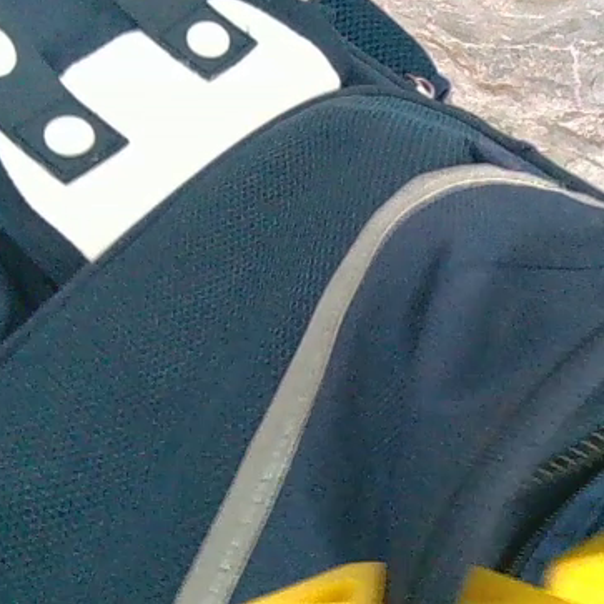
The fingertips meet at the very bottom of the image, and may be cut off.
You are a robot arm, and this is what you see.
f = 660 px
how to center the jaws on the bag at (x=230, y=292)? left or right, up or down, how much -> left by 3.7 cm; up by 2.3 cm
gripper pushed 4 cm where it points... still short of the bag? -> yes
